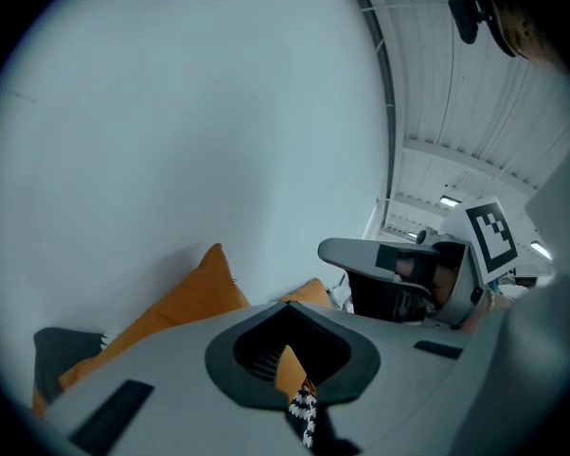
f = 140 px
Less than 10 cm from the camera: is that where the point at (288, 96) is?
No
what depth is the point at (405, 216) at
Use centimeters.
The point at (405, 216) sits about 385.0 cm away.
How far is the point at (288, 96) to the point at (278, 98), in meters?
My estimate is 0.037 m.
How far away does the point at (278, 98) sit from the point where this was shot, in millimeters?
Maybe 262 mm.
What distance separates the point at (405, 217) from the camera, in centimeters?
Estimated at 391.0 cm.
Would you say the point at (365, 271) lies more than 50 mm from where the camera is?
Yes
